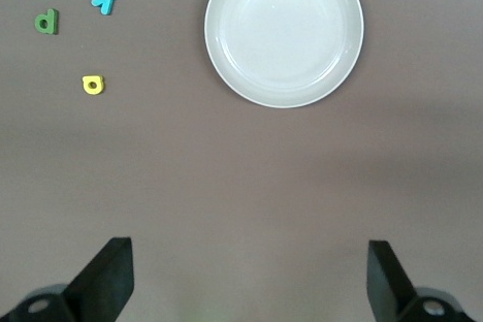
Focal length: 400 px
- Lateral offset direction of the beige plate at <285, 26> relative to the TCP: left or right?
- right
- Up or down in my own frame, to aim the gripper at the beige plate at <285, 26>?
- up
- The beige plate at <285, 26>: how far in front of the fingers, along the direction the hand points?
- ~36.9 centimeters
